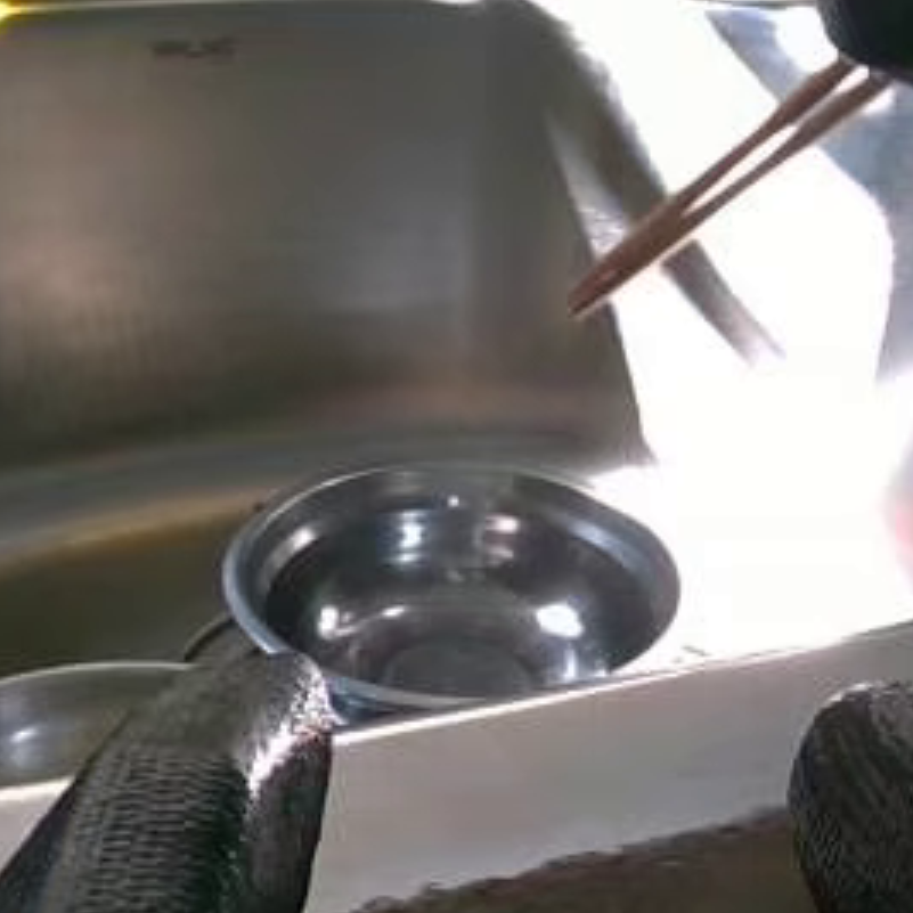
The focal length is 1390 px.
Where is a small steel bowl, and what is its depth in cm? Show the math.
Position in the image: (439, 586)
Endpoints: (228, 603), (675, 569)
Size in the image = √((675 − 228)² + (603 − 569)²) = 448 px
Actual size ≈ 15.7 cm
Depth = focal length × actual size / size in the image = 1390 × 15.7 / 448 = 48.7 cm
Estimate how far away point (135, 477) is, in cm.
55.7
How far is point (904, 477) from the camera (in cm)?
49.8
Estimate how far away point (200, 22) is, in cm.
52.0
